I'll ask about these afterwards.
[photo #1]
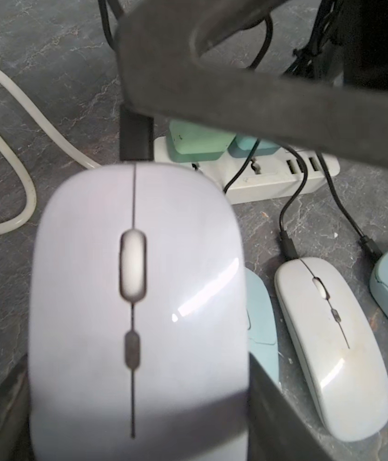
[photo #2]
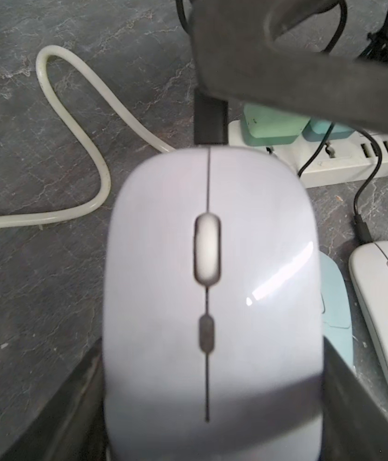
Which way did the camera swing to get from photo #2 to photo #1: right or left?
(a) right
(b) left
a
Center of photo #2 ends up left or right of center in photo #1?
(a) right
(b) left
b
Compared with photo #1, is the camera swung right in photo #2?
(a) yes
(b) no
b
